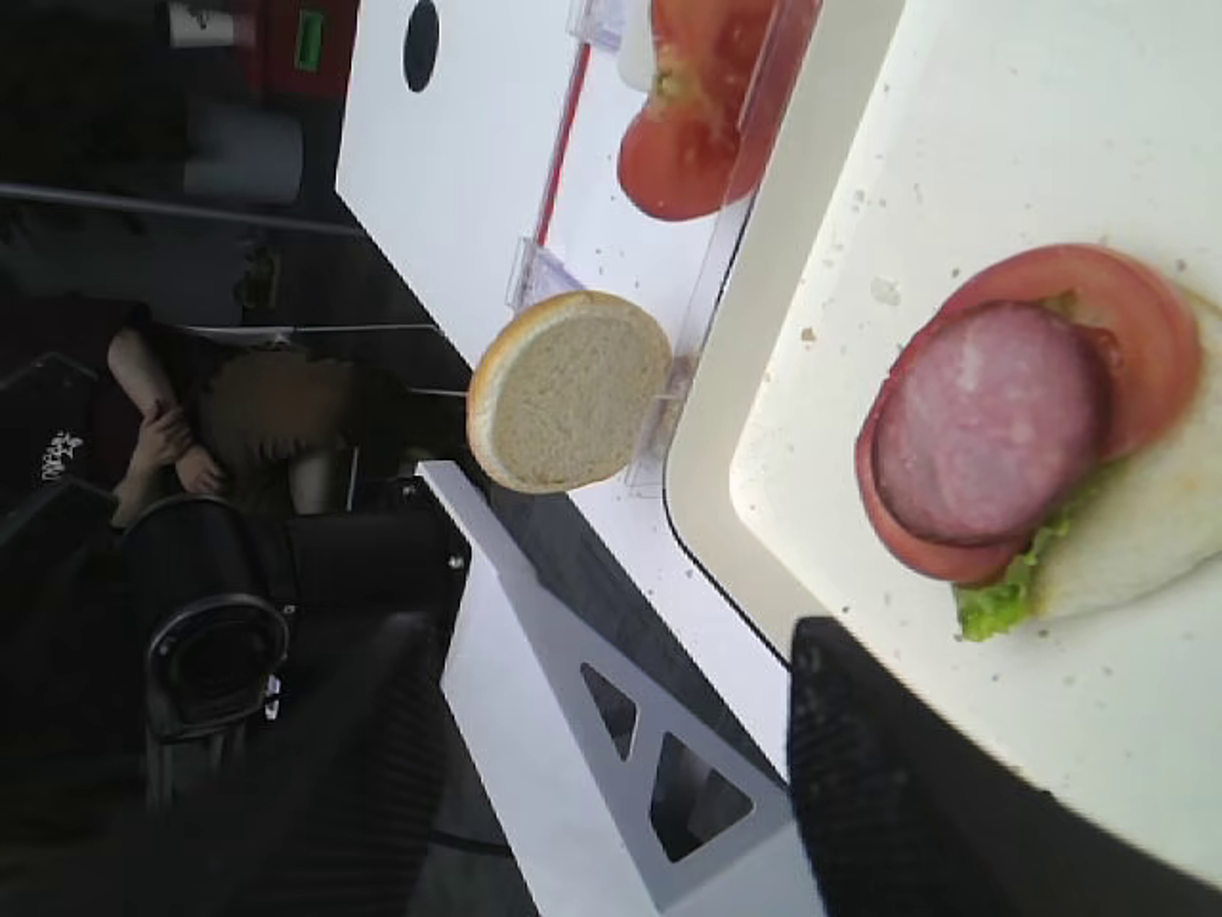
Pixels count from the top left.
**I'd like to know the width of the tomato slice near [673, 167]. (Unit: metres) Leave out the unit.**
0.040

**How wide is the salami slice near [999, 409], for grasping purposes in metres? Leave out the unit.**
0.060

